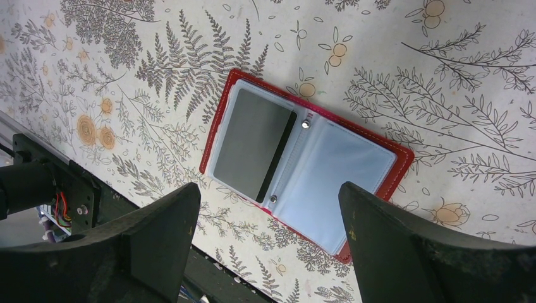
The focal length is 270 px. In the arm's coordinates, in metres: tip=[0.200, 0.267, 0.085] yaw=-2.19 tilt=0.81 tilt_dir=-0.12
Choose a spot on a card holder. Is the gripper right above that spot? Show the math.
Card holder: at (300, 151)
Going straight down, the gripper lands at: (311, 162)
Error right in the picture ≈ -0.010 m
Error up in the picture ≈ 0.009 m
Picture right, in the arm's axes = (cos(yaw), sin(yaw)) = (cos(-2.19), sin(-2.19)) = (-0.580, -0.814)
Picture up, in the arm's axes = (-sin(yaw), cos(yaw)) = (0.814, -0.580)
Move = error right × picture right + error up × picture up = -0.010 × (-0.580, -0.814) + 0.009 × (0.814, -0.580) = (0.013, 0.003) m
Goal = tip + move = (0.200, 0.267) + (0.013, 0.003) = (0.213, 0.270) m
Distance to move = √(0.013² + 0.003²) = 0.013 m
Lined up (within 0.02 m)? 0.013 < 0.02, so yes
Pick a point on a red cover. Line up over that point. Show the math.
Red cover: at (404, 154)
Going straight down, the gripper lands at: (311, 162)
Error right in the picture ≈ 0.064 m
Error up in the picture ≈ 0.010 m
Picture right, in the arm's axes = (cos(yaw), sin(yaw)) = (cos(-2.19), sin(-2.19)) = (-0.580, -0.814)
Picture up, in the arm's axes = (-sin(yaw), cos(yaw)) = (0.814, -0.580)
Move = error right × picture right + error up × picture up = 0.064 × (-0.580, -0.814) + 0.010 × (0.814, -0.580) = (-0.029, -0.058) m
Goal = tip + move = (0.200, 0.267) + (-0.029, -0.058) = (0.171, 0.209) m
Distance to move = √((-0.029)² + (-0.058)²) = 0.065 m
Lined up before moving (within 0.02 m)? 0.065 ≥ 0.02, so no
